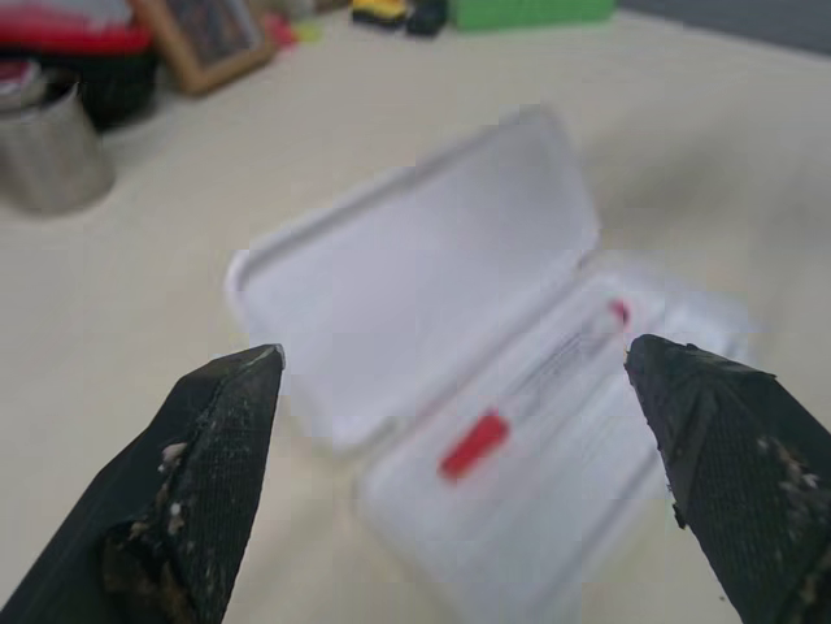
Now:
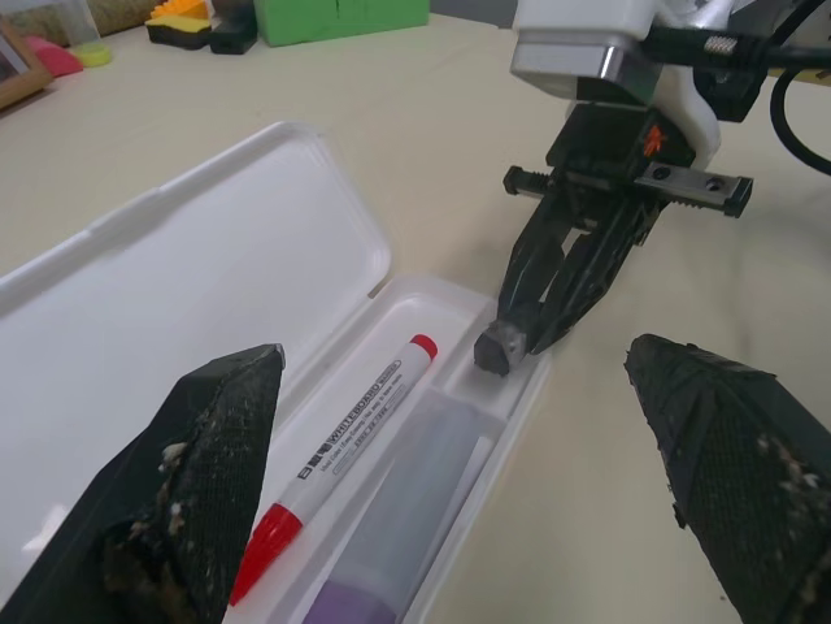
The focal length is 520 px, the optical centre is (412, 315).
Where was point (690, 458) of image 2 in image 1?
on the gripper
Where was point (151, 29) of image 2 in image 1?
[356, 11]
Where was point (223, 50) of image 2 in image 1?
[417, 30]
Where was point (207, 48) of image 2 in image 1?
[402, 28]
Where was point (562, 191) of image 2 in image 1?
moved
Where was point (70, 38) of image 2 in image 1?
[292, 13]
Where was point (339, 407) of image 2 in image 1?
[541, 348]
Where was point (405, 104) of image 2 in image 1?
[590, 96]
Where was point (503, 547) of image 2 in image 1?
hidden
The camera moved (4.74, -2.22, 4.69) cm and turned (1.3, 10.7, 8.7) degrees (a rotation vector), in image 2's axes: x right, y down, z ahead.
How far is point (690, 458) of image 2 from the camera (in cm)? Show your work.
Match in image 1: it moves with the camera, so can't triangulate
Depth by eye ≈ 7.9 cm
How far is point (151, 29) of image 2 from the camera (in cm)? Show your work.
Match in image 1: (356, 11)
Lens distortion: small
Corrected for the turn = (356, 11) rotated by (-1.3, -10.7, -8.7) degrees = (209, 33)
Parallax in x = 209 - 151 = 58 px
Pixels from centre = 209 - 412 = -203 px
Depth = (focal length · move right - pixels from centre · move ahead) / parallax = (520 · 4.74 - (-203) · 4.69) / 58 = (2464.8 - (-952.07)) / 58 = 3416.87 / 58 = 58.9 cm
